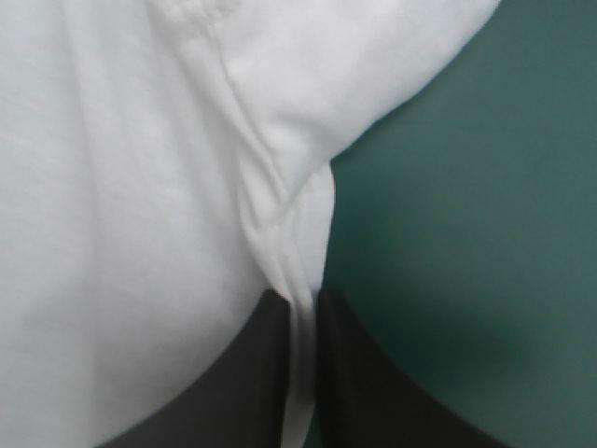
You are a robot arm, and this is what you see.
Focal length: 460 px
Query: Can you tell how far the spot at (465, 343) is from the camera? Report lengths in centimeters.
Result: 11.9 centimeters
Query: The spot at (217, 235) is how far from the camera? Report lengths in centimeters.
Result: 12.5 centimeters
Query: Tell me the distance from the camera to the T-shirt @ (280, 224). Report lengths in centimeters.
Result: 11.6 centimeters
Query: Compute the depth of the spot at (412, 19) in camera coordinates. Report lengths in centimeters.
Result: 11.0 centimeters
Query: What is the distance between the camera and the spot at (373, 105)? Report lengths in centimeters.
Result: 11.4 centimeters
